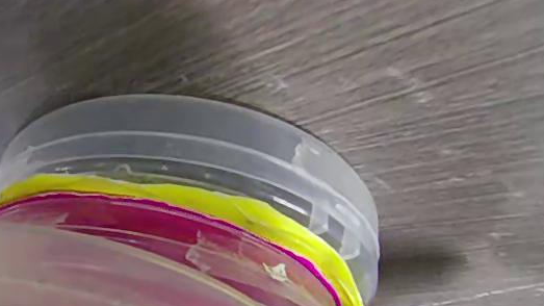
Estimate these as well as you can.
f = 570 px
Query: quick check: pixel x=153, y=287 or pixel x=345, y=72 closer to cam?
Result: Should be pixel x=153, y=287.
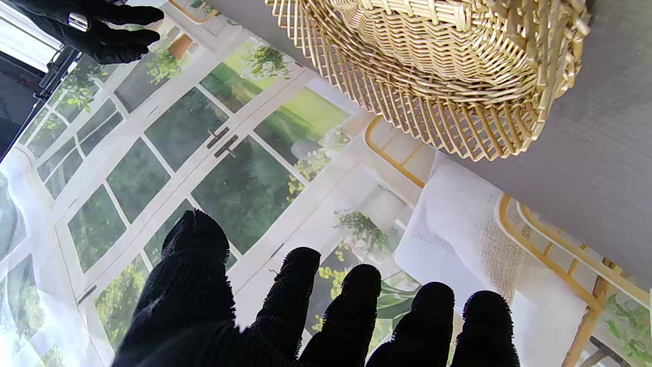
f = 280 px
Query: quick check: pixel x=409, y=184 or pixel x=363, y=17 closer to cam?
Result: Should be pixel x=363, y=17.
